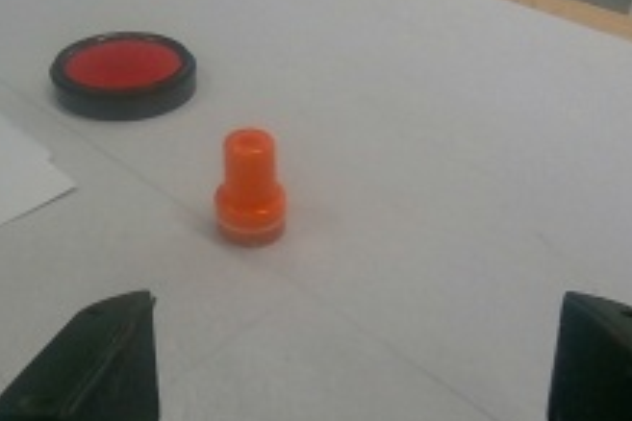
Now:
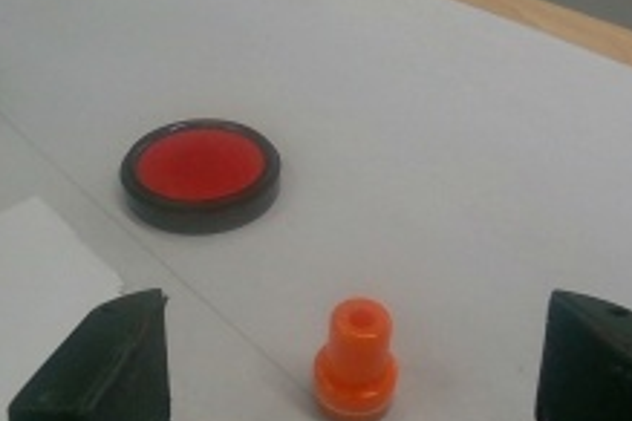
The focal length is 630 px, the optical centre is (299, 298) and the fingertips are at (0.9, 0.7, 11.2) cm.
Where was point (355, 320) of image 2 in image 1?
[243, 141]
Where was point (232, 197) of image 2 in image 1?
[150, 87]
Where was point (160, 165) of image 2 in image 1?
[85, 65]
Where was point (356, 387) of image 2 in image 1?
[248, 207]
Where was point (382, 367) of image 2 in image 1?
[271, 189]
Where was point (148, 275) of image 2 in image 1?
[75, 150]
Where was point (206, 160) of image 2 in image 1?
[127, 61]
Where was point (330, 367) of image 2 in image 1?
[227, 193]
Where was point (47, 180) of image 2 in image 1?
out of view
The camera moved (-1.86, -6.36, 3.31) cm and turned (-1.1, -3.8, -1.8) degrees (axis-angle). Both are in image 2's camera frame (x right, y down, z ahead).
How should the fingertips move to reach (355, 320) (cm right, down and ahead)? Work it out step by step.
Same point in image 1: (243, 141)
Lens distortion: small
Corrected for the turn = (243, 141) rotated by (1.1, 3.8, 1.8) degrees = (290, 128)
Parallax in y = 128 - 320 = -192 px
Pixels from centre = 128 - 298 = -170 px
Depth = (focal length * move down - pixels from centre * move ahead) / parallax = (630 * (-6.36) - (-170) * 3.31) / (-192) = (-4006.8 - (-562.7)) / (-192) = -3444.1 / (-192) = 17.9 cm
Right of the camera = (x - centre x) * depth / focal length = (355 - 299) * 17.9 / 630 = 1.6 cm
Down from the camera = (y - centre y) * depth / focal length = (320 - 298) * 17.9 / 630 = 0.6 cm
Offset = (right, down, depth) - fingertips = (1.6, 0.6, 17.9) - (0.9, 0.7, 11.2) = (0.7, -0.1, 6.7) cm
Is that point where the fingertips would close? no
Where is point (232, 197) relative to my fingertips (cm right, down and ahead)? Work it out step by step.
Same point in image 1: (150, 87)
Lens distortion: small
Corrected for the turn = (150, 87) rotated by (1.1, 3.8, 1.8) degrees = (199, 72)
Parallax in y = 72 - 197 = -125 px
Pixels from centre = 72 - 298 = -226 px
Depth = (focal length * move down - pixels from centre * move ahead) / parallax = (630 * (-6.36) - (-226) * 3.31) / (-125) = (-4006.8 - (-748.06)) / (-125) = -3258.74 / (-125) = 26.1 cm
Right of the camera = (x - centre x) * depth / focal length = (232 - 299) * 26.1 / 630 = -2.8 cm
Down from the camera = (y - centre y) * depth / focal length = (197 - 298) * 26.1 / 630 = -4.2 cm
Offset = (right, down, depth) - fingertips = (-2.8, -4.2, 26.1) - (0.9, 0.7, 11.2) = (-3.7, -4.9, 14.9) cm
Is that point where the fingertips would close? no
